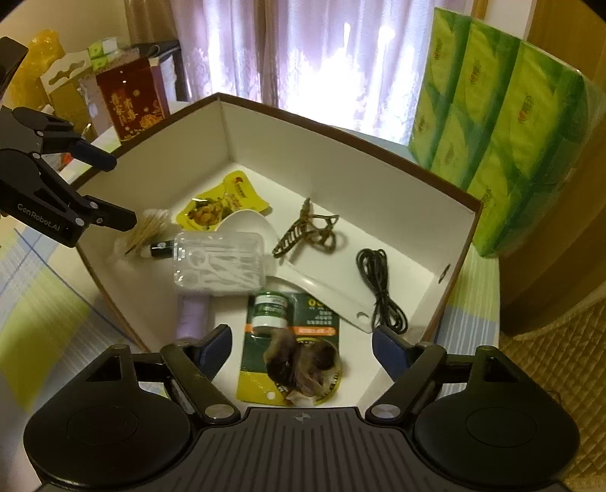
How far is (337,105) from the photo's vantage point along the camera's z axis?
1.25 metres

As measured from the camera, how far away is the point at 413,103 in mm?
1073

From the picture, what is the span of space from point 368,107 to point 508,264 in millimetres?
1007

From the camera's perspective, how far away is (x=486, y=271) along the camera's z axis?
0.31m

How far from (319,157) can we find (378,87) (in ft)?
3.63

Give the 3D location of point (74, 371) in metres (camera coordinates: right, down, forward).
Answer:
(-0.258, 0.124, 0.226)

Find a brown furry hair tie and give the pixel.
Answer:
[303, 363]

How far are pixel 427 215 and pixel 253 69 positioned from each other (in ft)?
4.48

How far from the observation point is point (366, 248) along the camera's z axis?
11.62 inches

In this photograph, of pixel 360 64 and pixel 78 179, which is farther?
pixel 360 64

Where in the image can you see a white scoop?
(314, 280)

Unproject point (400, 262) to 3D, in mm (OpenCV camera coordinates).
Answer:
(113, 0, 311)

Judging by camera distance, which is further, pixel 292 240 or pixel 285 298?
pixel 292 240

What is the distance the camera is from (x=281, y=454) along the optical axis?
4.5 centimetres

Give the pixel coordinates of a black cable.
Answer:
(379, 288)

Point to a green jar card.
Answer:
(299, 322)

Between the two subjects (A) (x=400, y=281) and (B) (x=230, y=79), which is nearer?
(A) (x=400, y=281)

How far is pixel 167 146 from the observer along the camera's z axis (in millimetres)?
308

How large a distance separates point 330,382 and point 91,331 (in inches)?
10.77

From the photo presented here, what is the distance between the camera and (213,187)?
38.1cm

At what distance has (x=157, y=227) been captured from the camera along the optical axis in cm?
31.0
